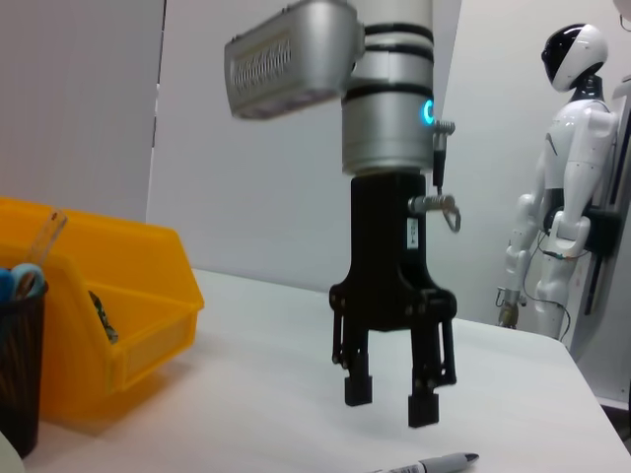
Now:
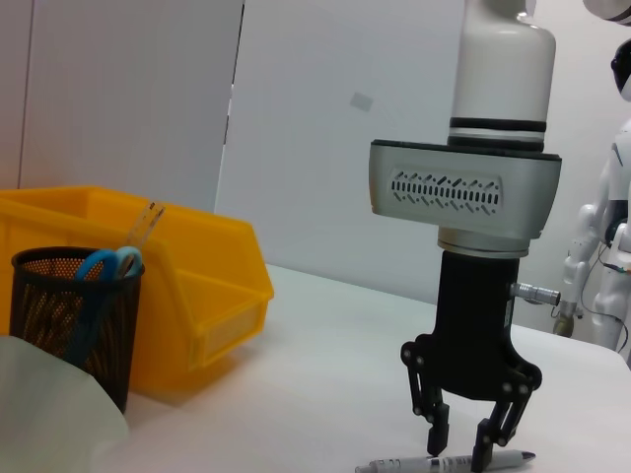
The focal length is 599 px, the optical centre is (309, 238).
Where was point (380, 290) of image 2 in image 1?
[322, 291]
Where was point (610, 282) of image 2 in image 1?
[551, 269]
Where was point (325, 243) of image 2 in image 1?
[264, 246]
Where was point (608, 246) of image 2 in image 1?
[547, 234]
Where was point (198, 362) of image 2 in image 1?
[117, 384]
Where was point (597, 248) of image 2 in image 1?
[537, 237]
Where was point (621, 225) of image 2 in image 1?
[558, 212]
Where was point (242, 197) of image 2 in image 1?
[174, 202]
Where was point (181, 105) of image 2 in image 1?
[101, 107]
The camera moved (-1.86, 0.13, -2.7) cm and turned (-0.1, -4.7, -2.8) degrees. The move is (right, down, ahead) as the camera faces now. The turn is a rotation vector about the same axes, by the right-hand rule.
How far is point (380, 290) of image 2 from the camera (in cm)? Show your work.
Match in image 1: (322, 291)
Lens distortion: small
Corrected for the turn = (322, 291) rotated by (0.1, 4.7, 2.8) degrees = (369, 292)
Disparity in x = 369 - 380 = -11 px
Pixels from centre = 369 - 309 = 60 px
Depth = (focal length × move right - pixels from centre × move ahead) / disparity = (599 × (-1.86) - 60 × (-2.7)) / (-11) = (-1114.14 - (-162)) / (-11) = -952.14 / (-11) = 86.6 cm
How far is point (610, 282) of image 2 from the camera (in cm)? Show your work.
Match in image 1: (551, 269)
Lens distortion: small
Corrected for the turn = (551, 269) rotated by (0.1, 4.7, 2.8) degrees = (608, 283)
Disparity in x = 608 - 610 = -2 px, too small to triangulate
Depth by eye ≈ 168.7 cm
